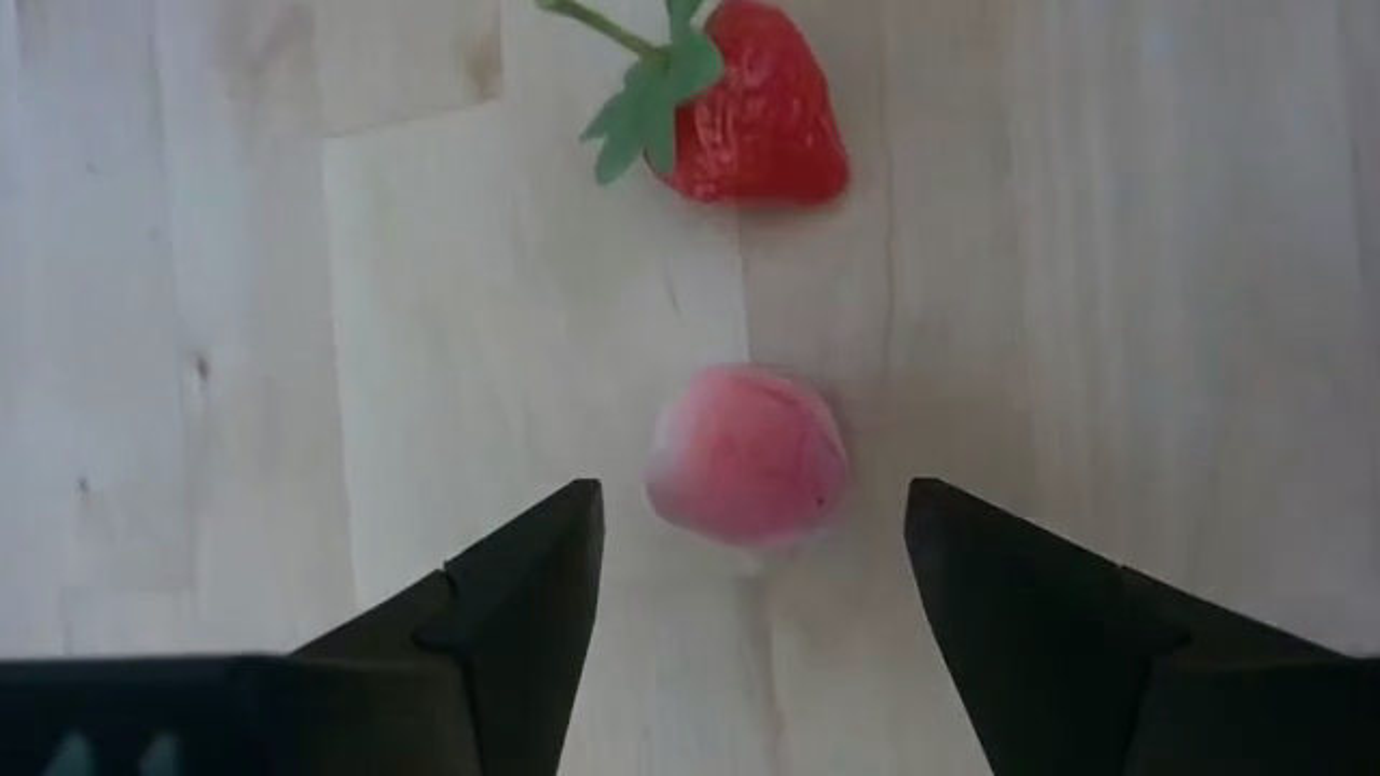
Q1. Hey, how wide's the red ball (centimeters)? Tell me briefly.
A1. Best guess: 3.1 cm.

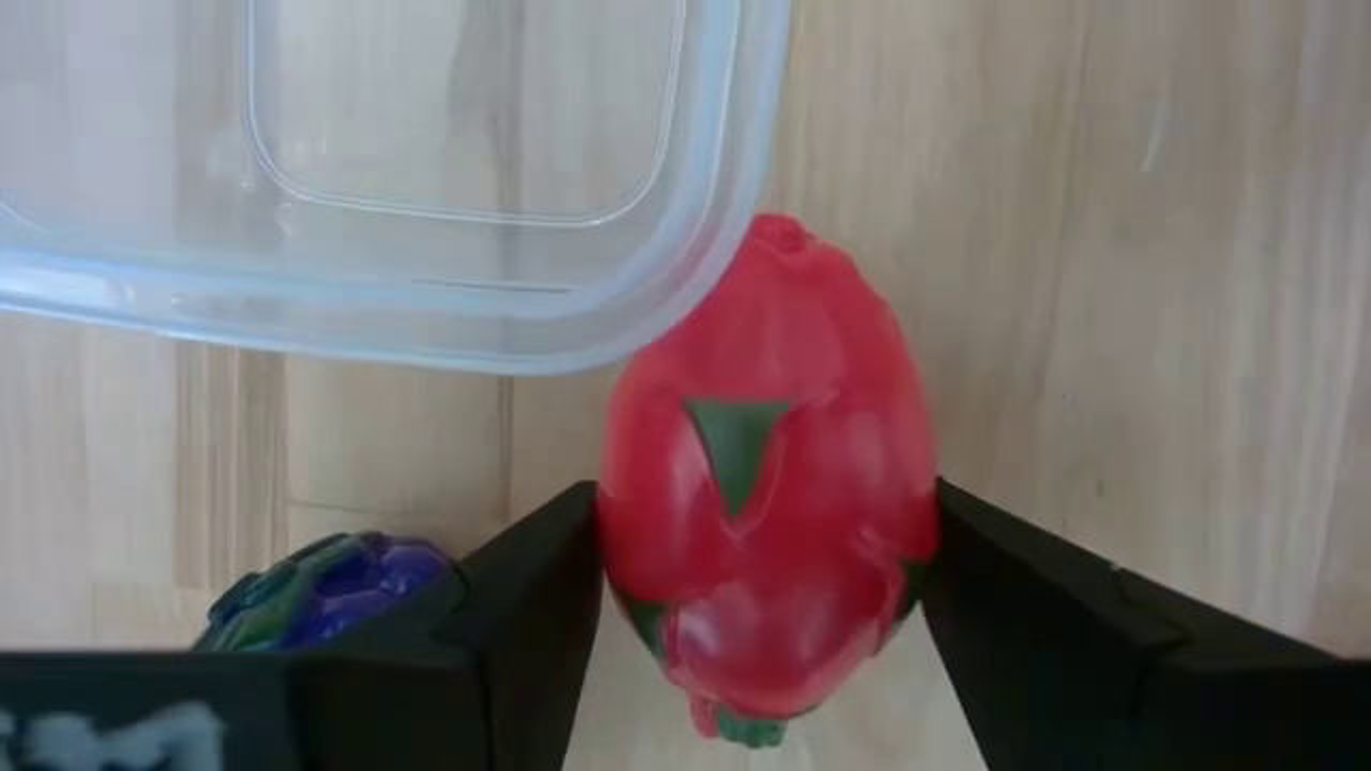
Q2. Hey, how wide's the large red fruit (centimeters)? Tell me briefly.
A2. Best guess: 4.8 cm.

